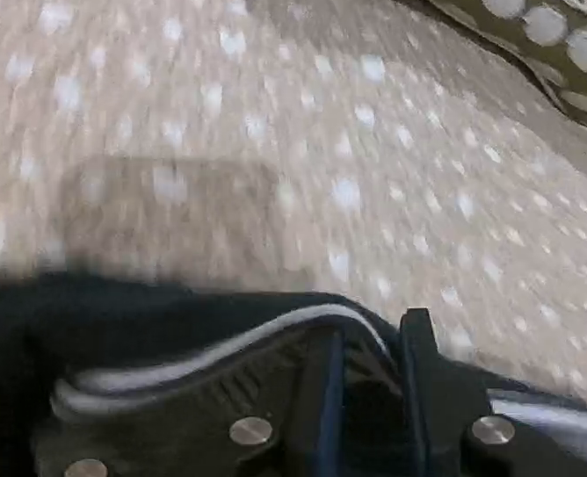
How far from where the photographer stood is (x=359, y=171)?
0.917ft

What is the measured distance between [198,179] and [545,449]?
0.612 ft

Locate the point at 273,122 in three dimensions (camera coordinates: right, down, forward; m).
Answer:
(-0.010, -0.057, 0.264)

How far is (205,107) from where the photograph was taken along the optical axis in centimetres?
24.5

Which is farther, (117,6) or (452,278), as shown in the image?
(452,278)

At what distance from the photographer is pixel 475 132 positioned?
0.35 m

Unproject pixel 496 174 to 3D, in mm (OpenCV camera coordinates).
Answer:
(138, -43, 348)

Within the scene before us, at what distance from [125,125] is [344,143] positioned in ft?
0.38

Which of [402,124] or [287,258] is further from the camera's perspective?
[402,124]

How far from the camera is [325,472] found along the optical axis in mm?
74

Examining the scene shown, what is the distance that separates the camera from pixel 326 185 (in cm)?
26.5

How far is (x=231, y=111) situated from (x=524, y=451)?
21.3 centimetres

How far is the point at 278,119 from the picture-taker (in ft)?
0.87

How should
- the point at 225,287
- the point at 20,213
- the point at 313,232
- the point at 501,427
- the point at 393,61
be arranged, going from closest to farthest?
the point at 501,427 → the point at 20,213 → the point at 225,287 → the point at 313,232 → the point at 393,61

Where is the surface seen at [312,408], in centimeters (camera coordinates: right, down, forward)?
(0.2, 2.7, 8.3)

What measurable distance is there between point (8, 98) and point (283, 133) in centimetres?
13.3

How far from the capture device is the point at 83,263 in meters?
0.19

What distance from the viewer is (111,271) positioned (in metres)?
0.20

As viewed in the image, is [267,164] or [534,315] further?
[534,315]

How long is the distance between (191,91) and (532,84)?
0.32 m

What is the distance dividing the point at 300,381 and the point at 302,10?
0.27m

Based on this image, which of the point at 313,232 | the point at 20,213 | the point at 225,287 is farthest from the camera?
the point at 313,232

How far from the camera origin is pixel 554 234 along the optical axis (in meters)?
0.36
